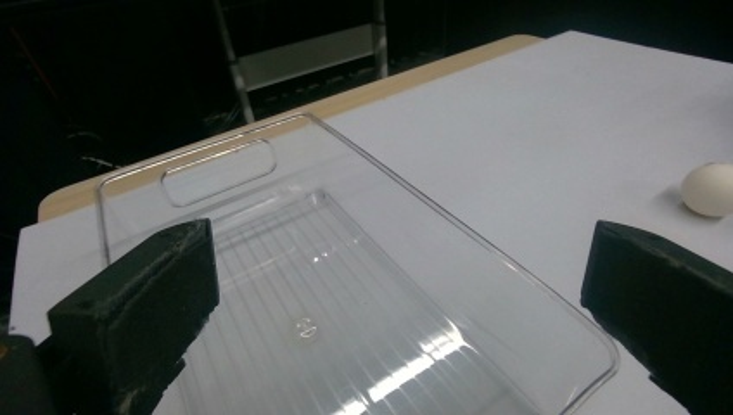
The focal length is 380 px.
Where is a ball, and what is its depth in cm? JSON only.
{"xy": [709, 187], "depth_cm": 26.7}
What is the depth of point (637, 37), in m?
0.707
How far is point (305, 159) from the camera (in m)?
0.331
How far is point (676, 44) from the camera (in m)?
0.654
